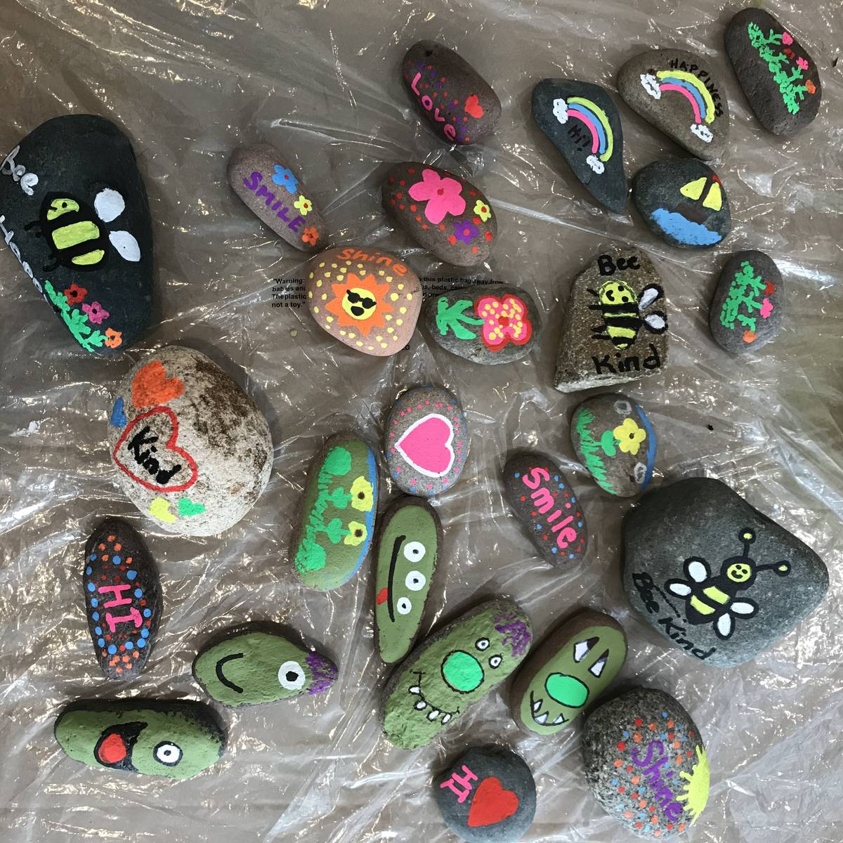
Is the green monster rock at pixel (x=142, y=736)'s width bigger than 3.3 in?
No

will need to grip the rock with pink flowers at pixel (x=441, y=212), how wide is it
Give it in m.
0.043 m

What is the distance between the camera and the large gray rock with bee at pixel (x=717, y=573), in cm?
49.9 cm

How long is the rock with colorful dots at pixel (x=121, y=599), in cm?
8.7 cm

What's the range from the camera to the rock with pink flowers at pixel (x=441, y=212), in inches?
19.5 in

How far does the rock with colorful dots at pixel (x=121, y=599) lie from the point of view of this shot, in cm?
48.7 cm

